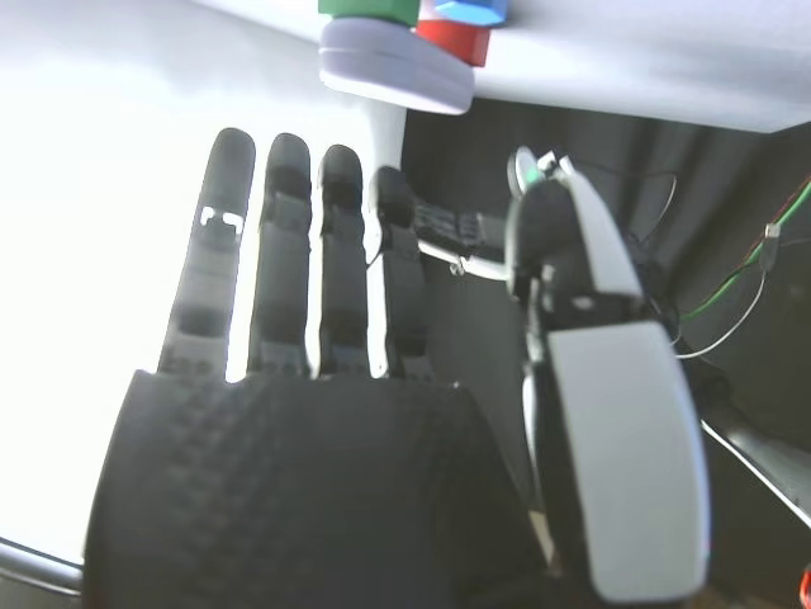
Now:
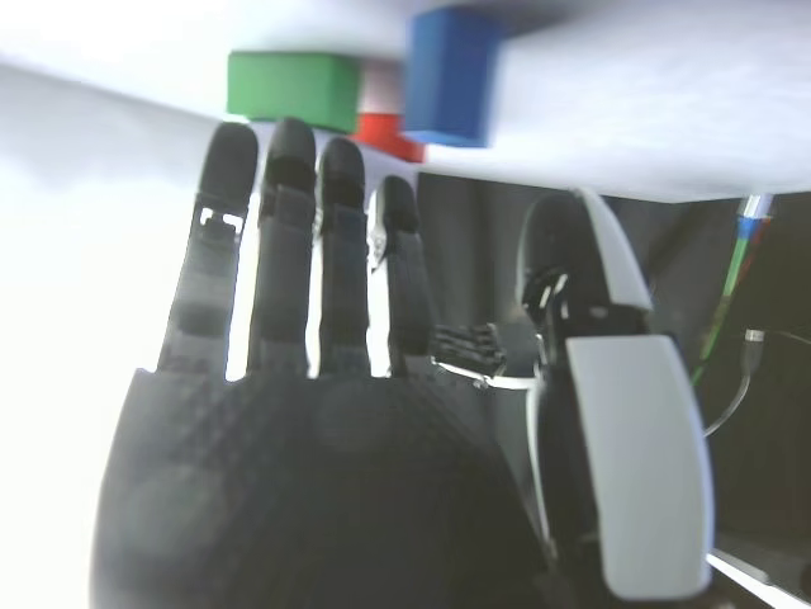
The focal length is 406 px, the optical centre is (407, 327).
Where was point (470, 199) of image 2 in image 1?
[536, 123]
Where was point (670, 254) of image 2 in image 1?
[749, 188]
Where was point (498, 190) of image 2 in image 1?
[566, 114]
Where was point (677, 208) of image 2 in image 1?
[762, 137]
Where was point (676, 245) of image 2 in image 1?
[756, 178]
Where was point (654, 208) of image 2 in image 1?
[736, 137]
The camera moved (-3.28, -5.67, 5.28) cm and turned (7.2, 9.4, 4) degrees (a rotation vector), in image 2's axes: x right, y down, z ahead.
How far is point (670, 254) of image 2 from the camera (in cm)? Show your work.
In image 1: (749, 188)
Lens distortion: too large to triangulate
Depth by eye ≈ 82.3 cm
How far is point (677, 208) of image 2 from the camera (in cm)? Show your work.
In image 1: (762, 137)
Lens distortion: too large to triangulate
Depth by eye ≈ 79.9 cm
